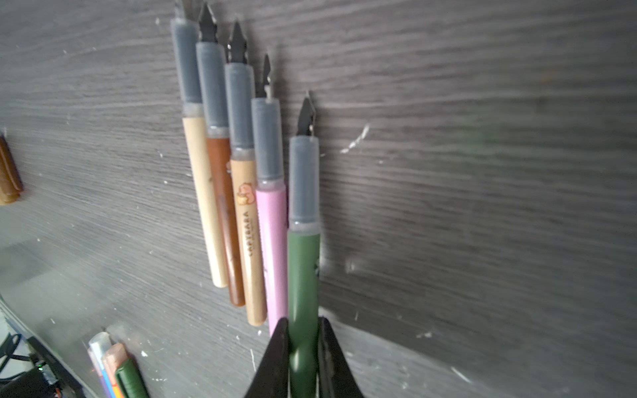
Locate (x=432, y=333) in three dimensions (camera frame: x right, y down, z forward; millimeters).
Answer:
(47, 47, 85)

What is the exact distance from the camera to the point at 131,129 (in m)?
0.130

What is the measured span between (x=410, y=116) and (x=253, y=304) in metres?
0.100

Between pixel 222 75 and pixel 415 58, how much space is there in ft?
0.227

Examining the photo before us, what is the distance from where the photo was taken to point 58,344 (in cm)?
39.1

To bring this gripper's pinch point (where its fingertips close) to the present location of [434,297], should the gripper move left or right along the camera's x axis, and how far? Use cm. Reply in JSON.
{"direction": "right", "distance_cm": 4.5}

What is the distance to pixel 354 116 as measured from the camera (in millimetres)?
75

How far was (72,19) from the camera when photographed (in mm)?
127

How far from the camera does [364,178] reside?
0.261 feet

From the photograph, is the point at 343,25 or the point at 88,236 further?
the point at 88,236

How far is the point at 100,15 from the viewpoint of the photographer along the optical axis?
0.117 m

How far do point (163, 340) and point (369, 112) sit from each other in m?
0.232

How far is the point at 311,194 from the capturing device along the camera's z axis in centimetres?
7.7

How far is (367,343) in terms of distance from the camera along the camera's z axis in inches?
3.90

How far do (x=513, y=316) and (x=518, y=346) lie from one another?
0.011m

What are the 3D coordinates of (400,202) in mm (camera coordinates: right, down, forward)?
(32, 1, 77)

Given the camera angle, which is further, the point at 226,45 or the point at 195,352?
the point at 195,352

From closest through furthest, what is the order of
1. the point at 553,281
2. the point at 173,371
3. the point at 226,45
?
the point at 553,281 < the point at 226,45 < the point at 173,371

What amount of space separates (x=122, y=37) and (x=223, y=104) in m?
0.077

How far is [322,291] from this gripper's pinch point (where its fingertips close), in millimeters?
15

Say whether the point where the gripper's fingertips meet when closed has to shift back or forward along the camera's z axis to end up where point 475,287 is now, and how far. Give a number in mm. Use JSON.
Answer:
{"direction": "back", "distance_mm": 21}

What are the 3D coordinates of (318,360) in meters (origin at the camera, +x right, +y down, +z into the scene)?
(0.003, 0.056, 0.083)

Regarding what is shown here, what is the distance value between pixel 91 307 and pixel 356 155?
343mm

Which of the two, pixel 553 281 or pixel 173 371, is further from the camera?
pixel 173 371

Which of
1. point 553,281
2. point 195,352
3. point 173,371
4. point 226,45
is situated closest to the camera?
point 553,281

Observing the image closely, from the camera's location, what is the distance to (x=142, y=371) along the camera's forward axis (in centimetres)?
23.6

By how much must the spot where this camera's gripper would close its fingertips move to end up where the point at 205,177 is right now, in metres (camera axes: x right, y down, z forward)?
(-0.048, -0.060, 0.008)
